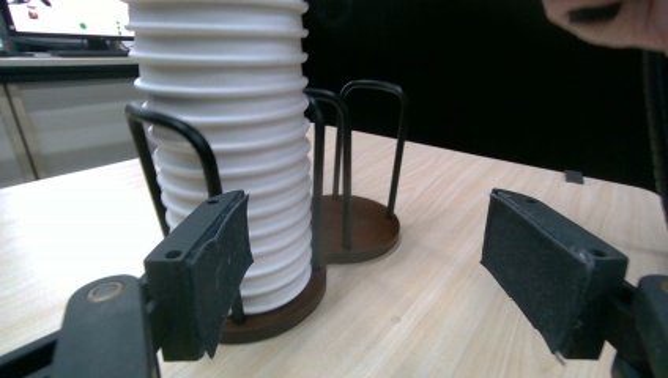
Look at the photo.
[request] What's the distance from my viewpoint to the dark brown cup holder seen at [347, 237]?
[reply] approximately 10.5 in
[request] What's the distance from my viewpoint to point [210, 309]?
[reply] approximately 2.9 in
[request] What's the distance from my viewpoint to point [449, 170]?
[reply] approximately 18.5 in
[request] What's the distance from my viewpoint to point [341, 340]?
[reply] approximately 7.9 in
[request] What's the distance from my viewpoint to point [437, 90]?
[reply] approximately 33.3 in
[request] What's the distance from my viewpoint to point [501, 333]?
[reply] approximately 8.3 in
